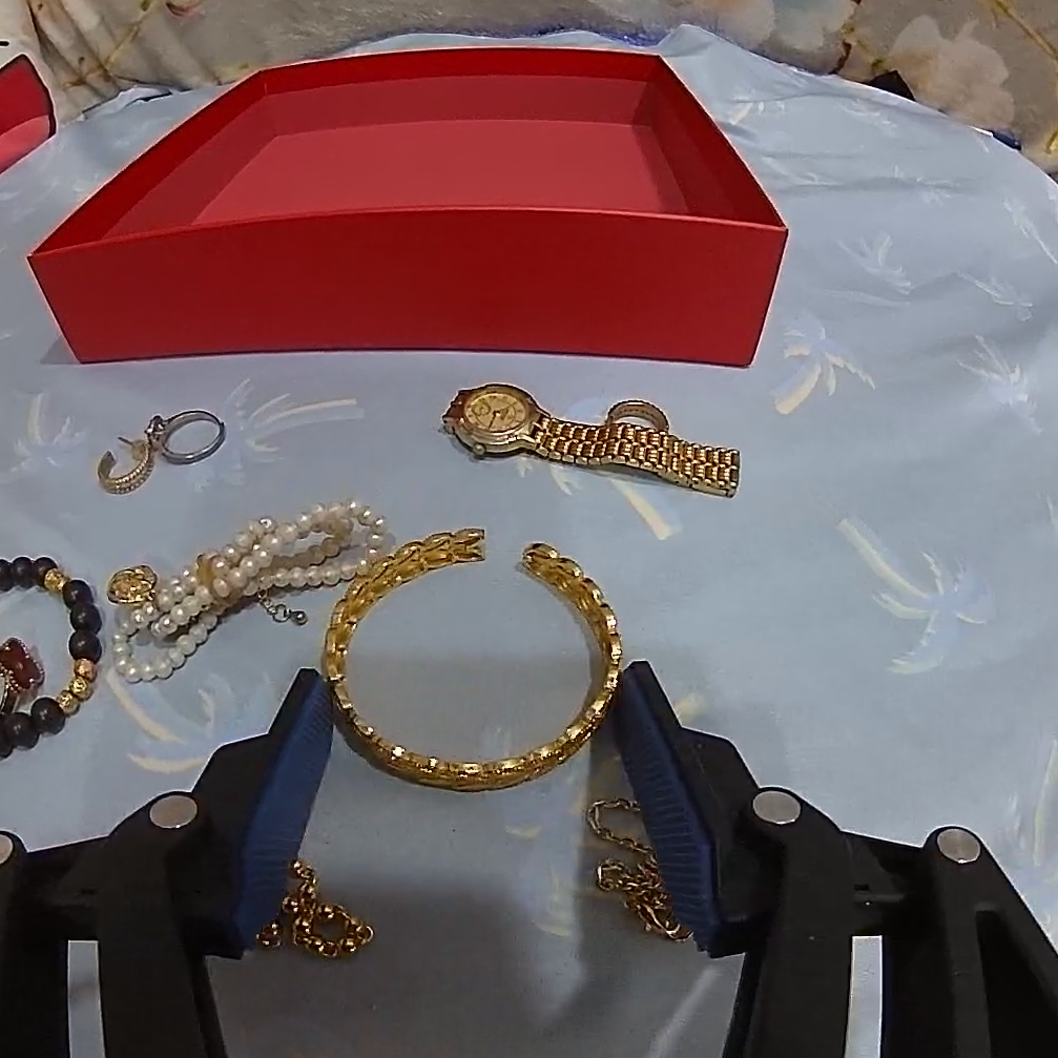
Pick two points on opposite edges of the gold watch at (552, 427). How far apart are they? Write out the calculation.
Real size ≈ 7.9 cm
Edge pixels: (445, 411), (740, 457)
Apparent size = sqrt((740 - 445)^2 + (457 - 411)^2) = 299 px
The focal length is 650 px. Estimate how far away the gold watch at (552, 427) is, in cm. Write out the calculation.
Depth = focal length * real size / apparent size = 650 * 7.9 / 299 = 17.2 cm
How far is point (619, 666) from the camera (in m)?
0.124
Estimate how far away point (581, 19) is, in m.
0.397
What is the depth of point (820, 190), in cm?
27.0
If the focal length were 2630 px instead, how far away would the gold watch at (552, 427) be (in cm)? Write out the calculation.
Depth = focal length * real size / apparent size = 2630 * 7.9 / 299 = 69.5 cm
